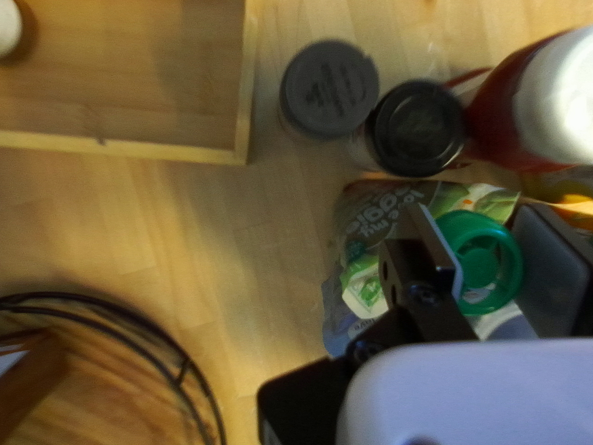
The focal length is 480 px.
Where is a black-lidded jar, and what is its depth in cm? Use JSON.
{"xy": [417, 129], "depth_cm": 21.9}
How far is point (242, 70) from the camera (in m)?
0.257
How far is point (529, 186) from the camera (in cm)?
32.3
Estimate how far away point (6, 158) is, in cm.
32.3
